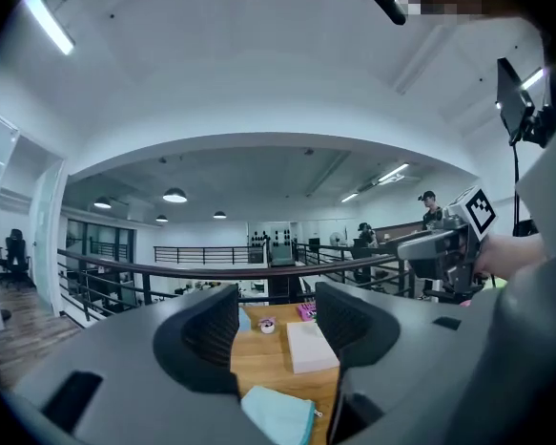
Kindly provide the distance between the spot at (215, 105) and the spot at (298, 84).
A. 0.98 m
B. 1.83 m
C. 3.43 m
Answer:
A
Please tell me the depth of the spot at (215, 105) as seen from the camera.
A. 2.25 m
B. 1.12 m
Answer:
B
Give me the range from the camera to the spot at (298, 84).
A. 0.76 m
B. 1.24 m
Answer:
B
